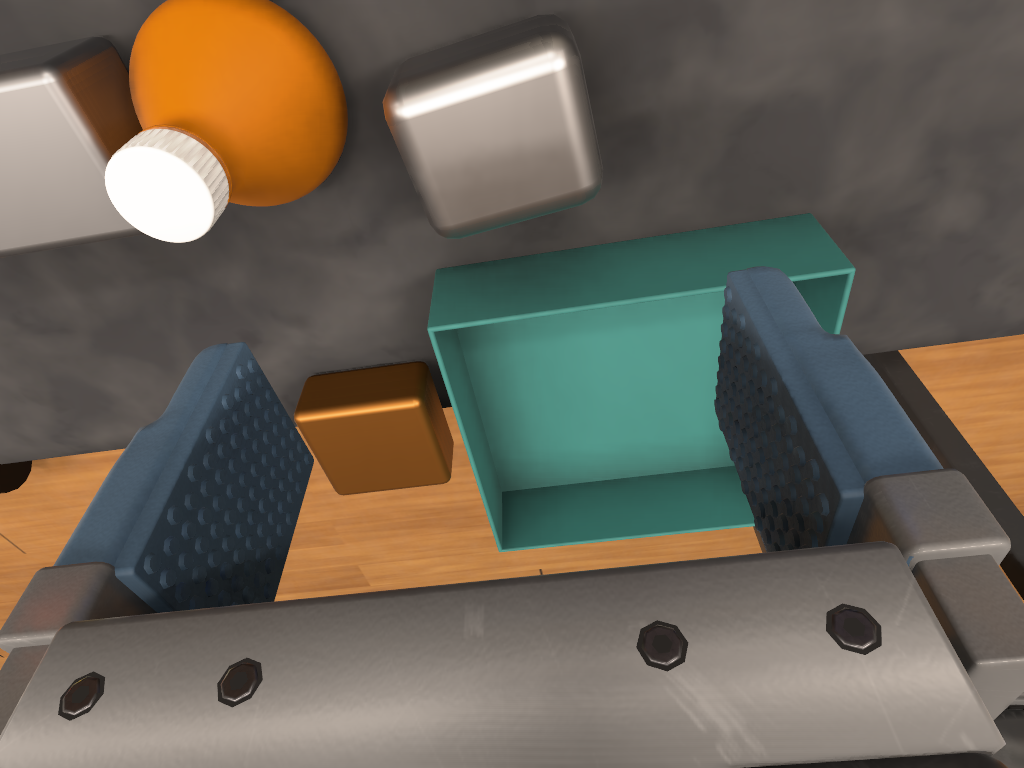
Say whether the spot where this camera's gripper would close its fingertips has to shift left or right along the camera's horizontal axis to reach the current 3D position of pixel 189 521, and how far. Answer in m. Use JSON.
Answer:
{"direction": "left", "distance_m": 0.048}

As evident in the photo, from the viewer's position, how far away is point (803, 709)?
0.053 metres

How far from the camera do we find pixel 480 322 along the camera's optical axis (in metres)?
0.294

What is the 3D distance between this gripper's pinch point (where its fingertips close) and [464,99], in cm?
14.5

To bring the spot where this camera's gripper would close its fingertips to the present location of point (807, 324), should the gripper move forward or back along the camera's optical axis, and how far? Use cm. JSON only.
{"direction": "back", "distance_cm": 3.2}

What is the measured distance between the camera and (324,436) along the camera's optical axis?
0.368 m

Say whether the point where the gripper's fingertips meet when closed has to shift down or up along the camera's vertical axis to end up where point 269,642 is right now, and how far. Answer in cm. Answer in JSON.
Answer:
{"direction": "down", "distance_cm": 2.9}

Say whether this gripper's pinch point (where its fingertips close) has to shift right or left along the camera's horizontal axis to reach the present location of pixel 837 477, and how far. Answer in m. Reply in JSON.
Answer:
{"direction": "right", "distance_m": 0.045}

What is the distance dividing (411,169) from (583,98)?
0.074 m

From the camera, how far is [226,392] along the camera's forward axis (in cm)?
11.4

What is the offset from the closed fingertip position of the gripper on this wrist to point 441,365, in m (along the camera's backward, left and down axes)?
(-0.180, 0.032, -0.008)

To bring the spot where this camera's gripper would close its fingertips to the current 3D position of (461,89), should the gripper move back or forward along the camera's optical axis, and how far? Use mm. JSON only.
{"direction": "forward", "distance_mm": 97}

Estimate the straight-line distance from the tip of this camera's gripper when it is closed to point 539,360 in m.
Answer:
0.247

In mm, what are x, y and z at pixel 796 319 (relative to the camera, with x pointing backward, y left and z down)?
(-100, -47, -11)

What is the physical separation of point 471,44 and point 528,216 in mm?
70

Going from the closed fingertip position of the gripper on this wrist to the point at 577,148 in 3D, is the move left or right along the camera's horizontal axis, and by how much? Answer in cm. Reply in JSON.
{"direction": "right", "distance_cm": 3.0}

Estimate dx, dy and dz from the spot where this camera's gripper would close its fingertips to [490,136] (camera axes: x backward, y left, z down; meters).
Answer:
(-0.108, 0.005, -0.095)

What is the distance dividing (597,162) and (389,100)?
8.6cm

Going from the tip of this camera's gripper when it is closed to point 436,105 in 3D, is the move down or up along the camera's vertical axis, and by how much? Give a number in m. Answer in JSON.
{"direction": "up", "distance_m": 0.104}

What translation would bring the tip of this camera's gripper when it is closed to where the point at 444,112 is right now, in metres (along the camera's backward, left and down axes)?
(-0.101, 0.022, -0.102)
